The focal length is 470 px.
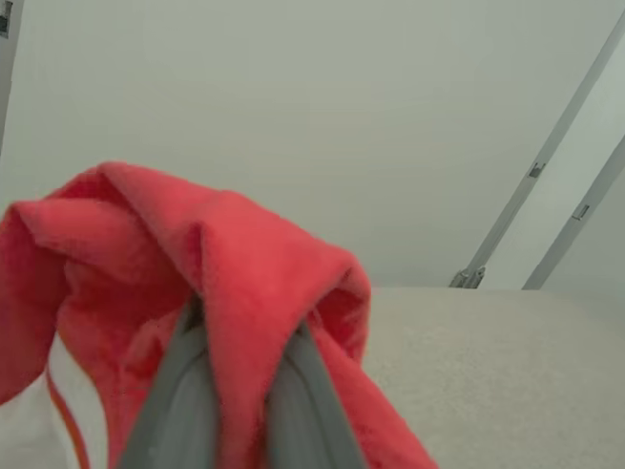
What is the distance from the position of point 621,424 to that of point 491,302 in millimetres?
187

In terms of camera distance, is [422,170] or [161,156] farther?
[422,170]

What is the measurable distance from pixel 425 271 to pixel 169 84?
0.758 meters

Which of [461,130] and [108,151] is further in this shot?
[461,130]

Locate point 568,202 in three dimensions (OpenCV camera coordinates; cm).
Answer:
(55.1, -6.8, 109.4)

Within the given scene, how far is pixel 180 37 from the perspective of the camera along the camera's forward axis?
0.510 metres

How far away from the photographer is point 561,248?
1.117 m

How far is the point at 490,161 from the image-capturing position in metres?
1.007

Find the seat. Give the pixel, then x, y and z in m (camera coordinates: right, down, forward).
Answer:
(545, 394), at (0.192, 0.133, 0.414)

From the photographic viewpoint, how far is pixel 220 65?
55.5cm

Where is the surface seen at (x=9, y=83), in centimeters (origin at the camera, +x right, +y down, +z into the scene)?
(-30.5, -15.3, 43.1)

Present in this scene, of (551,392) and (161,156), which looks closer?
(551,392)

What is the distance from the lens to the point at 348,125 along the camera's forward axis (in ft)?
2.387

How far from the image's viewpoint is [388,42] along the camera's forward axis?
0.683 meters

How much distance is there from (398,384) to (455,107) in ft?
2.064

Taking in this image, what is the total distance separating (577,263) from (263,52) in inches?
33.69

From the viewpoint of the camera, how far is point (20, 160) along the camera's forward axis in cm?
47.7

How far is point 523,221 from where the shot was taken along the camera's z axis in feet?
3.812
